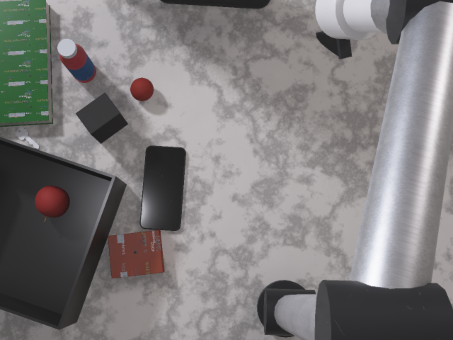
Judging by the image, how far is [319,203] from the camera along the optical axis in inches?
45.24

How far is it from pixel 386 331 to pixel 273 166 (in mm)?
767

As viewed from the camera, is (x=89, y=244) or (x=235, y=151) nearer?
(x=89, y=244)

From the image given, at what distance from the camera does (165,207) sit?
3.736ft

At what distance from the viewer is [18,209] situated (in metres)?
1.143

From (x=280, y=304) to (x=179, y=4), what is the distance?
608 mm

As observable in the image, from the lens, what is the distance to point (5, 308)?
1.004m

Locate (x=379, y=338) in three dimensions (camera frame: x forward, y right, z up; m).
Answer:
(0.399, 0.097, -0.107)

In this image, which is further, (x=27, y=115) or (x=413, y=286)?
(x=27, y=115)

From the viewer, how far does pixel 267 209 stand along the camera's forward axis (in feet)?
3.764

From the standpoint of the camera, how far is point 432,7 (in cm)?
55.8

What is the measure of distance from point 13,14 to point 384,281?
0.964m

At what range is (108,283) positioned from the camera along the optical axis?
1128 millimetres

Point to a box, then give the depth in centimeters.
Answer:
(136, 253), 110.6 centimeters

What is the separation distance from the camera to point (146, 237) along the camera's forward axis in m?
1.110

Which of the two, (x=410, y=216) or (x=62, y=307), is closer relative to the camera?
(x=410, y=216)

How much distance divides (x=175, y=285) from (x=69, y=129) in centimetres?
34.6

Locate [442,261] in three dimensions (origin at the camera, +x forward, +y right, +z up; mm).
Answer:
(1136, 389, -165)

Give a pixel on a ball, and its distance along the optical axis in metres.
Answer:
[141, 89], 1.134 metres
